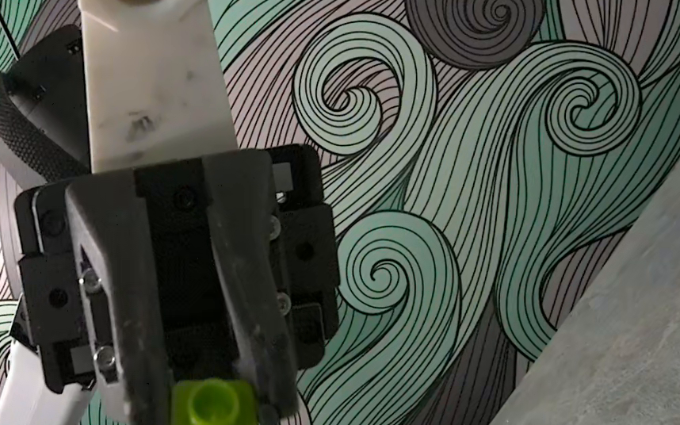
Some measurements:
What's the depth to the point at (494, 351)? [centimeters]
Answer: 75.2 cm
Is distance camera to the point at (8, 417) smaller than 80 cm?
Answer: yes
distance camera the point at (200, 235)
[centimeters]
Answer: 16.3 cm
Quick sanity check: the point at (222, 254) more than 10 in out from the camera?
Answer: no
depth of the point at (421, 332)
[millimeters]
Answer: 743 mm
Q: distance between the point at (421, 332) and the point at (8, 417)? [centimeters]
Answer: 52.5 cm
